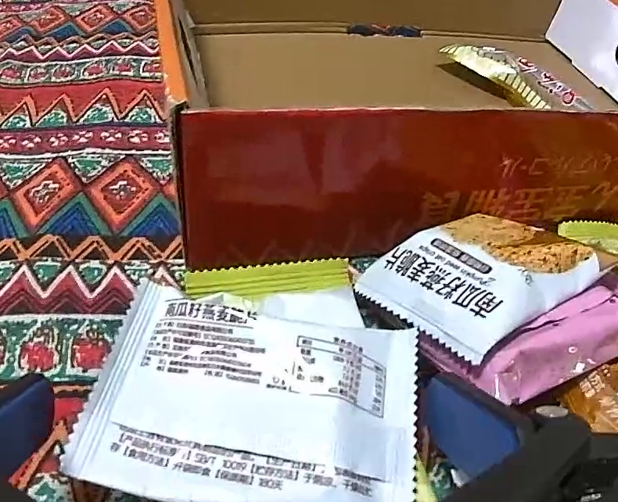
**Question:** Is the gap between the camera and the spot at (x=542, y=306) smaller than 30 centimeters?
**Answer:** Yes.

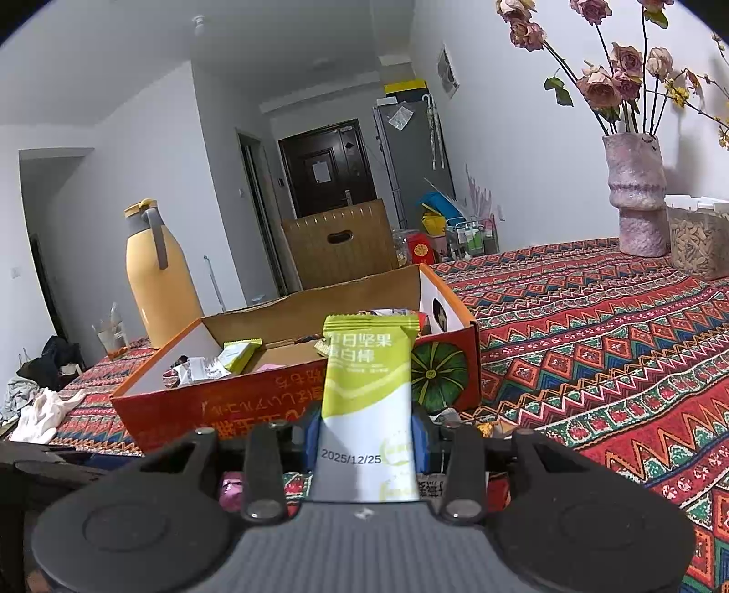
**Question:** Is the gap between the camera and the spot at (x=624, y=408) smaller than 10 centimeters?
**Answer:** No.

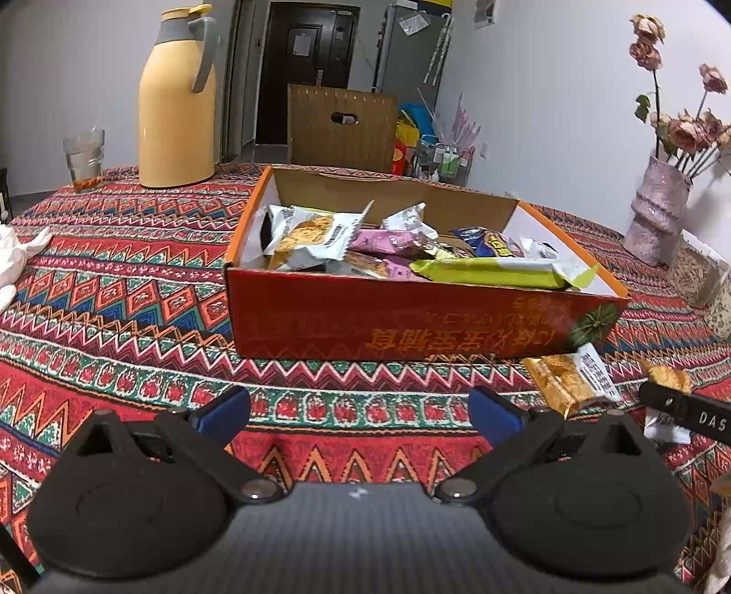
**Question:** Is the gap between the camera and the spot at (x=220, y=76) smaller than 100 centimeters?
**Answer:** No.

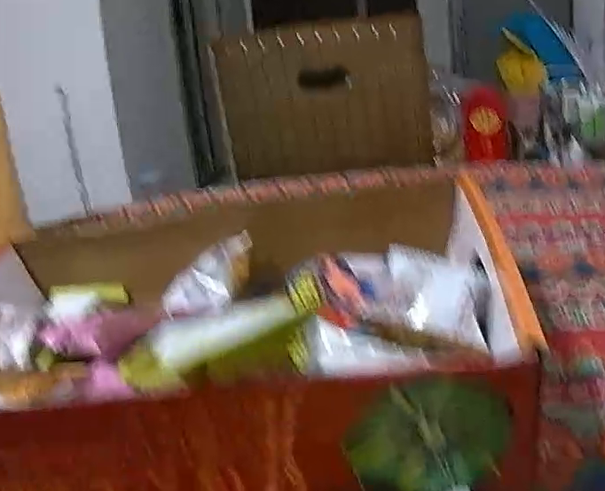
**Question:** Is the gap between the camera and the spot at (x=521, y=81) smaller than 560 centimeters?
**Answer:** Yes.

